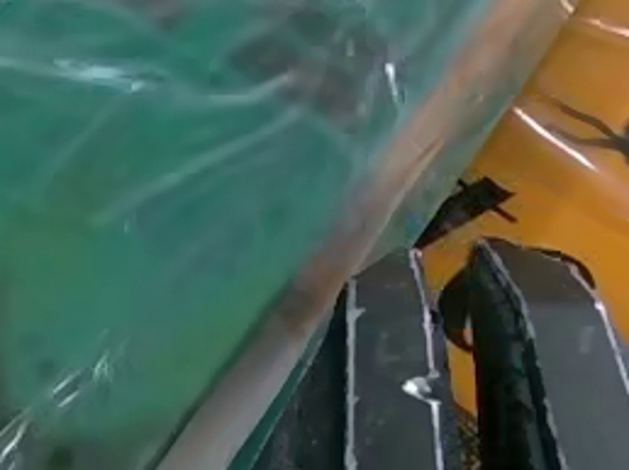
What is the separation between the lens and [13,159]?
0.328 ft

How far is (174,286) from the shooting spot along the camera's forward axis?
0.093 meters

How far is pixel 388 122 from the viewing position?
0.312 ft

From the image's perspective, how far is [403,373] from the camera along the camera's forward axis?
7.4cm

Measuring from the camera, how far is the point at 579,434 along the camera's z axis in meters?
0.067

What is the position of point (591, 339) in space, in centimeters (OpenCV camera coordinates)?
(2.2, 0.8, 7.6)

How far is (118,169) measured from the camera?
0.321 feet

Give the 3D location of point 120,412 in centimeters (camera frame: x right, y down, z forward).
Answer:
(-1.8, 1.6, 8.9)

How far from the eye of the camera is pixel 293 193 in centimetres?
9.4

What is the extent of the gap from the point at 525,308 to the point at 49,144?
52 millimetres

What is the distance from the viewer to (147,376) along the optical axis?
3.55 inches

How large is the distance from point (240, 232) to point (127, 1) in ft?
0.100

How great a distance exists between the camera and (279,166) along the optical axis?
95 mm

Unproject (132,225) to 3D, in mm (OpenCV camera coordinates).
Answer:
(-18, -1, 96)
